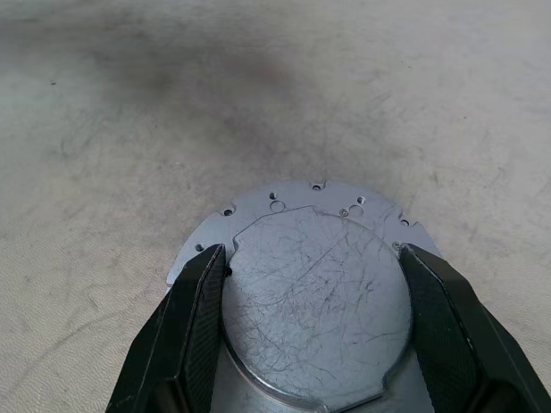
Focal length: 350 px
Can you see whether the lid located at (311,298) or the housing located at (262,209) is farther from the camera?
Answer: housing
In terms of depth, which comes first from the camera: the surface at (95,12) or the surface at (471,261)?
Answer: surface at (471,261)
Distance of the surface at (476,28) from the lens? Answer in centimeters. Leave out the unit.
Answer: 23.2
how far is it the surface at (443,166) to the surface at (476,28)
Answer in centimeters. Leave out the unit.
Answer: 13.7
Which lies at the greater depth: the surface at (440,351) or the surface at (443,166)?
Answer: surface at (443,166)
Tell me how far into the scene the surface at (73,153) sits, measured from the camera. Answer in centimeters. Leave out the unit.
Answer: 15.7
